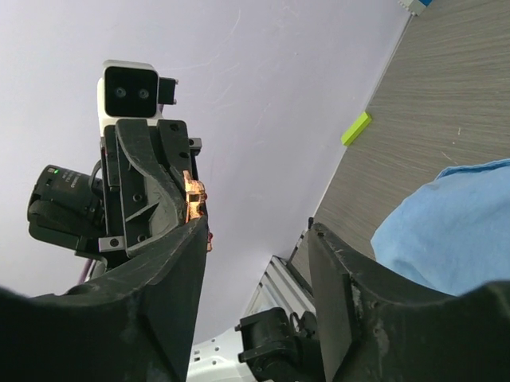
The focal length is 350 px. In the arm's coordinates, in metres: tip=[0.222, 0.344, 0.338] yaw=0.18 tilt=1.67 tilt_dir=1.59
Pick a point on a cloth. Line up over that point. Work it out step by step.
Cloth: pixel (496, 223)
Spot straight below the gripper: right of the picture
Offset right in the picture: about 0.033 m, ignoring height (the point only appears left of the landing spot because of the viewpoint)
Offset up in the picture: about 0.066 m
Picture right, in the arm's axes = (cos(yaw), sin(yaw)) = (cos(0.18), sin(0.18)) = (0.984, 0.179)
Picture up, in the arm's axes = (-sin(yaw), cos(yaw)) = (-0.179, 0.984)
Move = offset right * picture right + offset up * picture up = 0.033 * (0.984, 0.179) + 0.066 * (-0.179, 0.984) = (0.021, 0.071) m
Target = tip + move = (0.222, 0.344) + (0.021, 0.071) = (0.243, 0.415) m
Length of the move = sqrt(0.021^2 + 0.071^2) = 0.074 m
Lined up before moving (within 0.02 m)? 0.074 >= 0.02, so no
